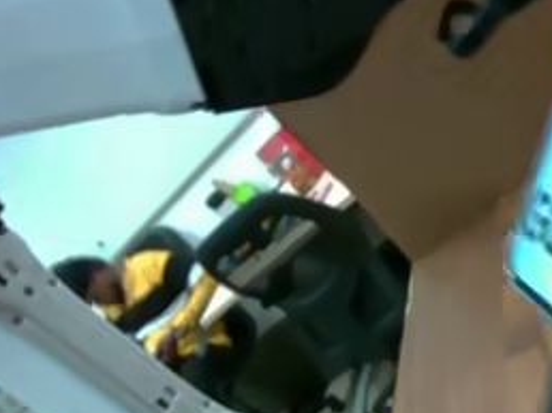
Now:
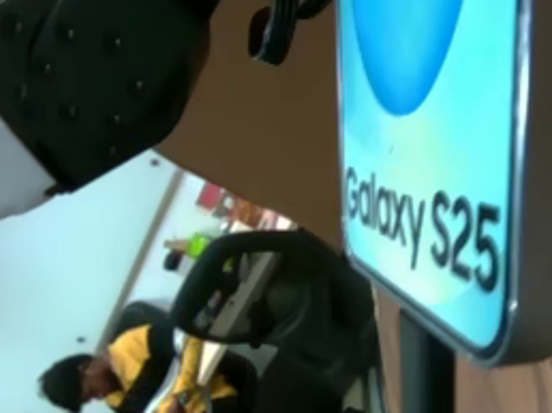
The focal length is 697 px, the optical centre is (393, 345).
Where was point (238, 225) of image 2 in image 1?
[288, 188]
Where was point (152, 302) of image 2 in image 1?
[181, 233]
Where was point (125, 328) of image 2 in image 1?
[146, 248]
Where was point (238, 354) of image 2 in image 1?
[245, 308]
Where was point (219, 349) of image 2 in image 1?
[231, 298]
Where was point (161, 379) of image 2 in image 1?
[163, 308]
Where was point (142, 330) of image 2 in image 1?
[162, 255]
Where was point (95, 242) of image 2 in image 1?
[146, 158]
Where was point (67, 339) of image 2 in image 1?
[89, 239]
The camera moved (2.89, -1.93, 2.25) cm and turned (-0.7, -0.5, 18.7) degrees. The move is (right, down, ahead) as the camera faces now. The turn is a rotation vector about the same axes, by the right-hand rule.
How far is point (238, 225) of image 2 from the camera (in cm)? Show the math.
In image 1: (288, 188)
Lens distortion: small
With the camera's turn undone = (288, 188) rotated by (0.7, 0.5, -18.7) degrees = (248, 220)
Parallax in x = 248 - 238 = 10 px
Pixels from centre = 248 - 393 = -145 px
Depth = (focal length * move right - pixels from centre * move ahead) / parallax = (697 * 2.89 - (-145) * 2.25) / 10 = (2014.33 - (-326.25)) / 10 = 2340.58 / 10 = 234.1 cm
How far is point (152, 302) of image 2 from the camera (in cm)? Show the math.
In image 1: (181, 233)
Lens distortion: small
With the camera's turn undone = (181, 233) rotated by (0.7, 0.5, -18.7) degrees = (161, 298)
Parallax in x = 161 - 152 = 9 px, too small to triangulate
Depth by eye: about 268.1 cm
